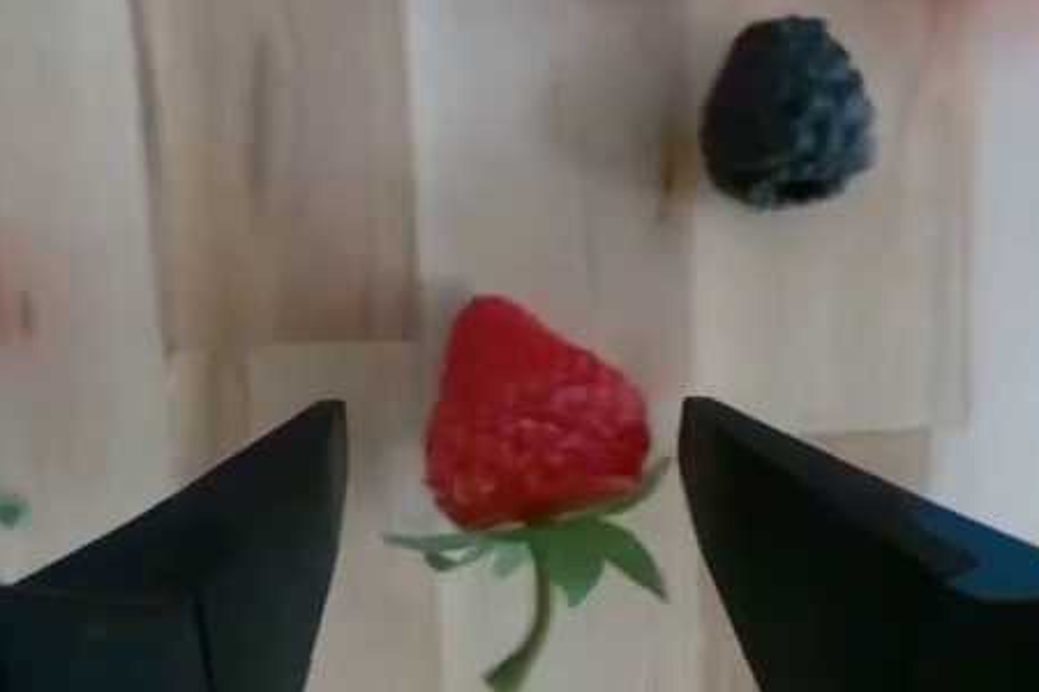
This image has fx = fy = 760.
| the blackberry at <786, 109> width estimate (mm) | 22 |
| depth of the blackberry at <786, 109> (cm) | 10.1 |
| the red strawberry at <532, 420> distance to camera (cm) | 9.7 |
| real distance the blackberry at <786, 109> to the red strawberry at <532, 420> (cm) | 5.4 |
